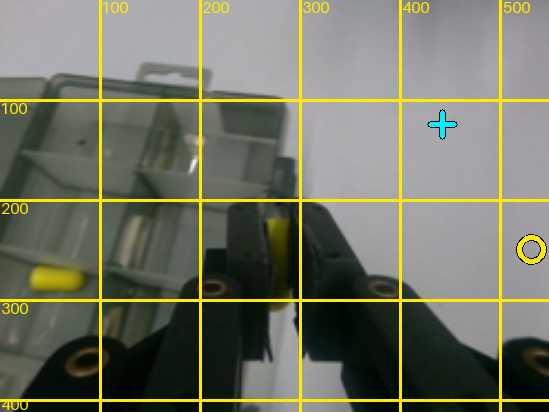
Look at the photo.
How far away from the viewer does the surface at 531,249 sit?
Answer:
21.1 centimeters
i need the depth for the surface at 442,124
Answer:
23.7 centimeters
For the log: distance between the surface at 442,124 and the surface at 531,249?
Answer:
8.5 centimeters
